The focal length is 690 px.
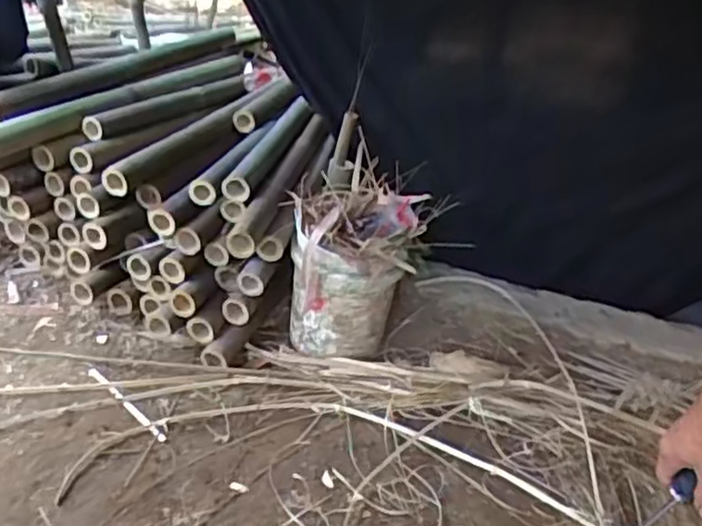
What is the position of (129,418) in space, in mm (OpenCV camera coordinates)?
(-514, 360, 1593)

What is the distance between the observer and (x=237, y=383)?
5.655ft

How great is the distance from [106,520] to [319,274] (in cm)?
70.4

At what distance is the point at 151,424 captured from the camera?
5.197 ft

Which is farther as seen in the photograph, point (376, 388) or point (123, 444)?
point (376, 388)

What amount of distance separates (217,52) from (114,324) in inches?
44.00

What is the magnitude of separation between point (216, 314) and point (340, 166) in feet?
1.844

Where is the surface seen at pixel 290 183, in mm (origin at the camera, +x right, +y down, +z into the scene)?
(-173, -225, 1955)

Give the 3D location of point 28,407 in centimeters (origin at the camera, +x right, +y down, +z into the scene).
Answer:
(-74.1, 33.3, 157.8)

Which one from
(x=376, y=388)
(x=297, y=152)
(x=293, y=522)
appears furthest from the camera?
(x=297, y=152)

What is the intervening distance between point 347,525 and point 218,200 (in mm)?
853

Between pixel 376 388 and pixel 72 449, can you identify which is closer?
pixel 72 449

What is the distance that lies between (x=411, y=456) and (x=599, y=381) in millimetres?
613

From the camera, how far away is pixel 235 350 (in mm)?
1785

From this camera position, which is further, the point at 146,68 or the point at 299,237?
the point at 146,68

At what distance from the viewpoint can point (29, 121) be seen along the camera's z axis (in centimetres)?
176.2

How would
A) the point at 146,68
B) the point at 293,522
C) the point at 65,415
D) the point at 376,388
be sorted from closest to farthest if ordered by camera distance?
the point at 293,522
the point at 65,415
the point at 376,388
the point at 146,68

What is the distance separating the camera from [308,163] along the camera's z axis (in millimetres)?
2066

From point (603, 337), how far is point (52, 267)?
1.602 metres

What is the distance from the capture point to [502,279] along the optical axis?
2209 millimetres

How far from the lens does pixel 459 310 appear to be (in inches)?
82.75

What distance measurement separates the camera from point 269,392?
5.613ft

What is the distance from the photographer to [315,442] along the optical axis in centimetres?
160.4
